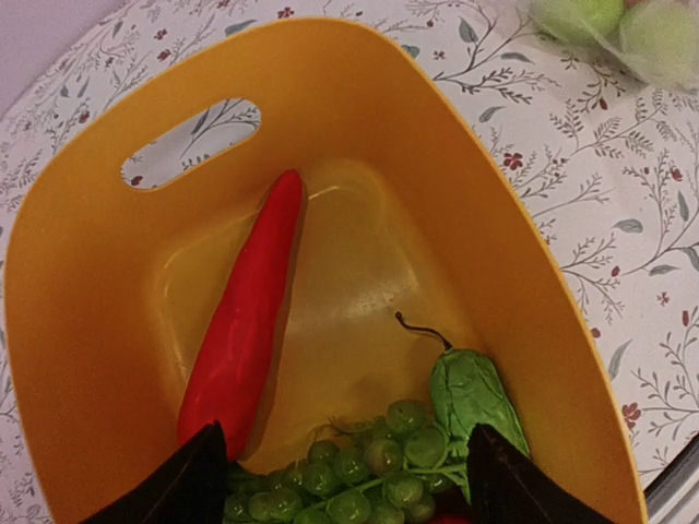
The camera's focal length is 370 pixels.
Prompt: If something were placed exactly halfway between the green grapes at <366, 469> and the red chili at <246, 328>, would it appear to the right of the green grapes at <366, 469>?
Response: No

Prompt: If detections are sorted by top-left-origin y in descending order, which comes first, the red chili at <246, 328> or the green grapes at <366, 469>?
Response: The green grapes

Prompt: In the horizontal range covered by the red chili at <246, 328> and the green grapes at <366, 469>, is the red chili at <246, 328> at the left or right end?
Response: Left

